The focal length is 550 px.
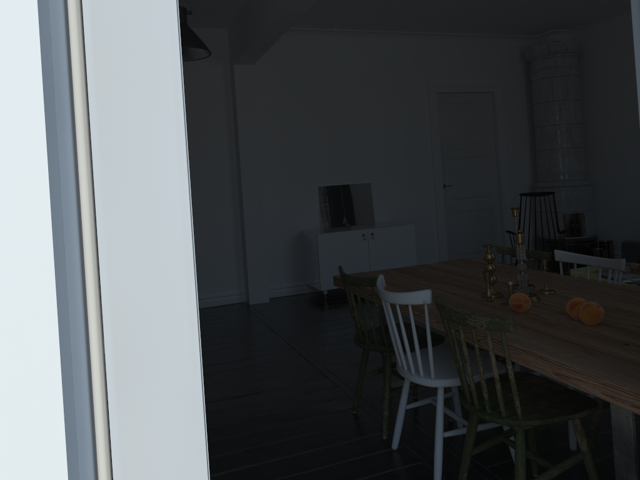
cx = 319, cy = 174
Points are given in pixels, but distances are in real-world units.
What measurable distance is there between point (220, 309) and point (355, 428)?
325 cm

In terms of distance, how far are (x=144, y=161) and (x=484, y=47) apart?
7.76 meters

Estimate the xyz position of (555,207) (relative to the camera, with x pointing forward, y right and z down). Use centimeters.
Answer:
(618, 264, 37)

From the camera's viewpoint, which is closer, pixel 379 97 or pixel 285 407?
pixel 285 407

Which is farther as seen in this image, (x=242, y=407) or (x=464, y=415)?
(x=242, y=407)

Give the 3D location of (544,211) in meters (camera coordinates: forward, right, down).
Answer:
(7.30, 2.98, 0.49)

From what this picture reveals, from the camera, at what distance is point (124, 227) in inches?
11.1

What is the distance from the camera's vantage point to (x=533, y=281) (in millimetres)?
2908

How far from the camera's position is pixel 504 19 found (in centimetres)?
666

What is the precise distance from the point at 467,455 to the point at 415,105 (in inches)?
210

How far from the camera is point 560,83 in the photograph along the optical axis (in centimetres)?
716

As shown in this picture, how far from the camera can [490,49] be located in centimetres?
752

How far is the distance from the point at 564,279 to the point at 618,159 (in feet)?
15.9

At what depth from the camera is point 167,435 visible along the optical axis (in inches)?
11.3

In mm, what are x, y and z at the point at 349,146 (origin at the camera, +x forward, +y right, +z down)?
(6740, 364, -341)

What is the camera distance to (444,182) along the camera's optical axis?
7.26 meters

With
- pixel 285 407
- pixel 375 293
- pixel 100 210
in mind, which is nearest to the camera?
pixel 100 210

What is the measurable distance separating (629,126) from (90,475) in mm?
7667

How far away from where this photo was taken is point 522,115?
7669 millimetres

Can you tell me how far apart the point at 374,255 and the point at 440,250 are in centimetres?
133

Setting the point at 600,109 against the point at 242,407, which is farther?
the point at 600,109

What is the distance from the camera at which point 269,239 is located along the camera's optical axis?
6347 millimetres

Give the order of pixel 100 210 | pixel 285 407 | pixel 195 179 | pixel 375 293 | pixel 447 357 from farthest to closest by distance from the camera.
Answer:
1. pixel 195 179
2. pixel 285 407
3. pixel 375 293
4. pixel 447 357
5. pixel 100 210
